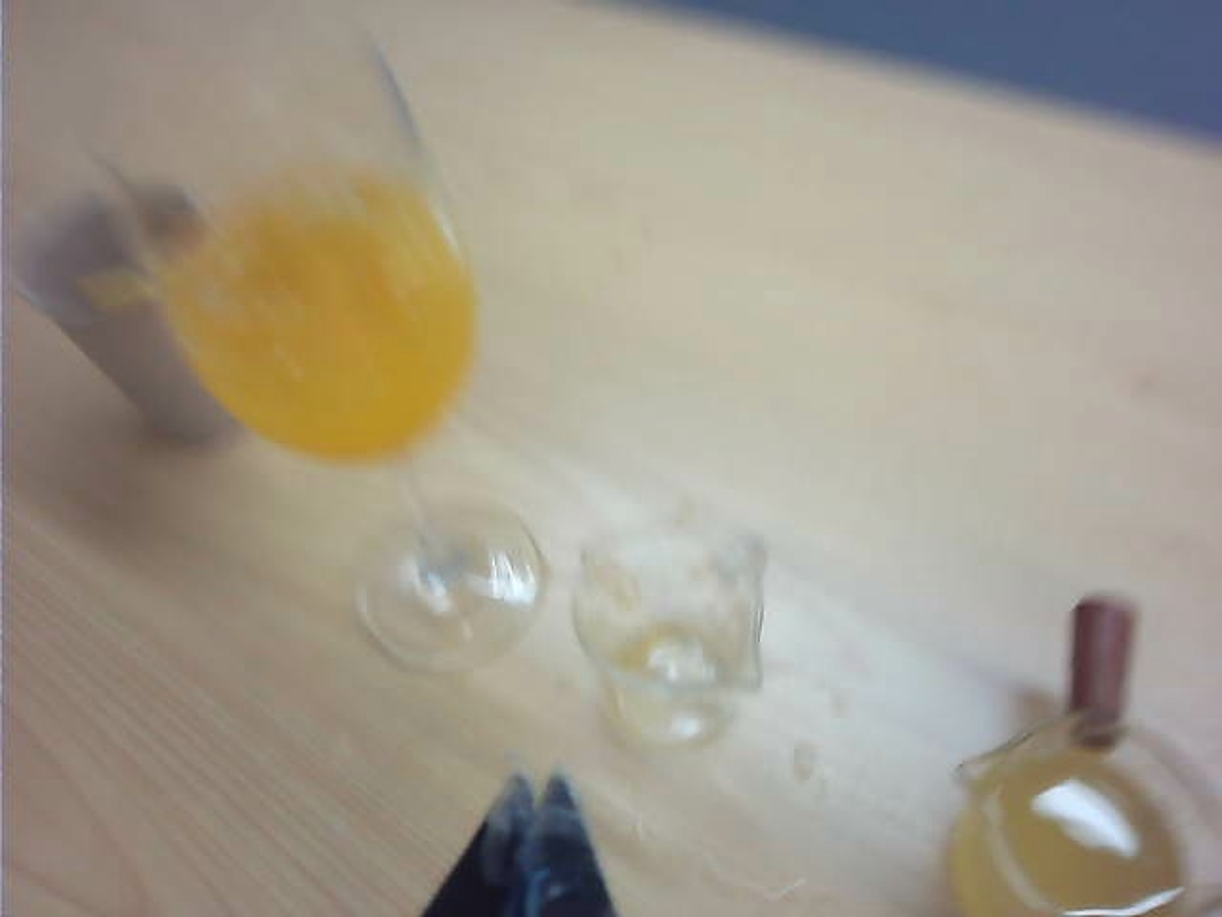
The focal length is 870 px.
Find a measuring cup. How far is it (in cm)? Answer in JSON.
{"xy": [669, 619], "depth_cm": 33.8}
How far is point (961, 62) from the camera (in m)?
0.538
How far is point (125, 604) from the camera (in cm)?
35.9
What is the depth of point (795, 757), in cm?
30.3
